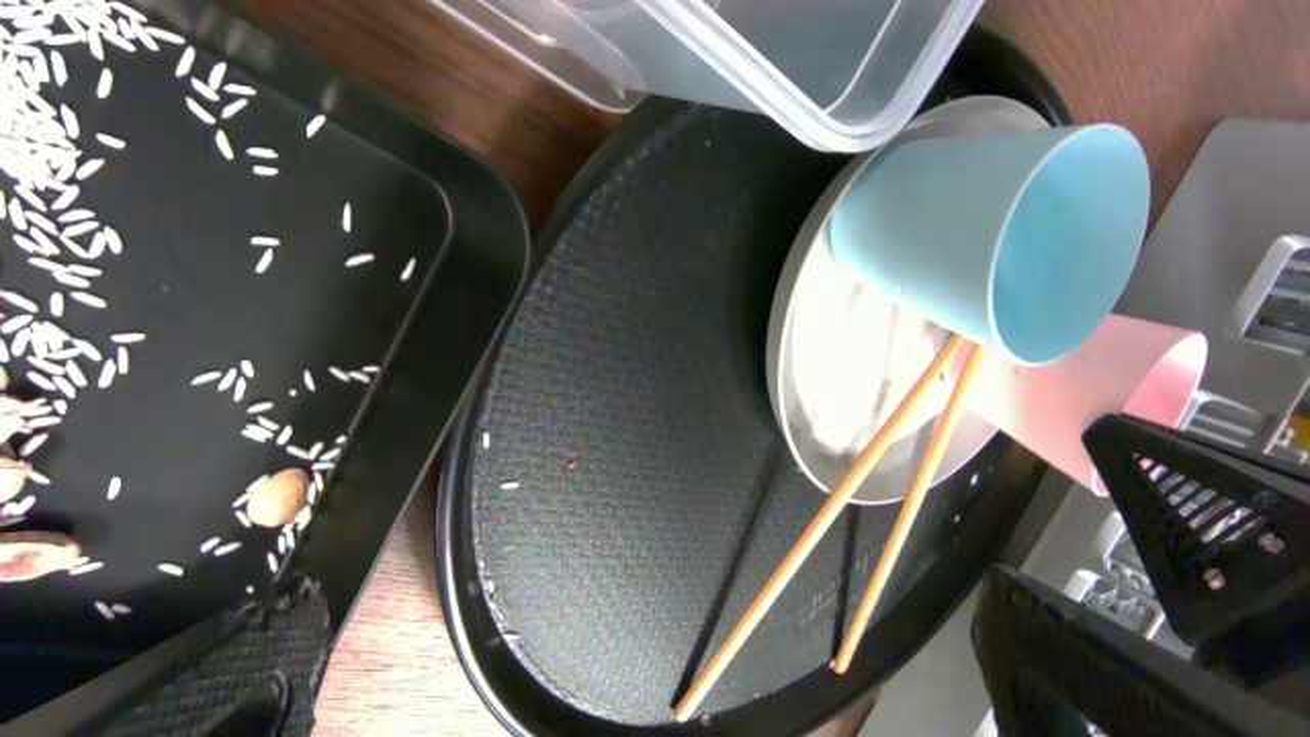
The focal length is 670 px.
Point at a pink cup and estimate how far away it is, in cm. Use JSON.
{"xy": [1134, 369], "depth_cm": 25.4}
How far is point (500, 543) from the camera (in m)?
0.246
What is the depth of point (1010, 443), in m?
0.400
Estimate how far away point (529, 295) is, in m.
0.218
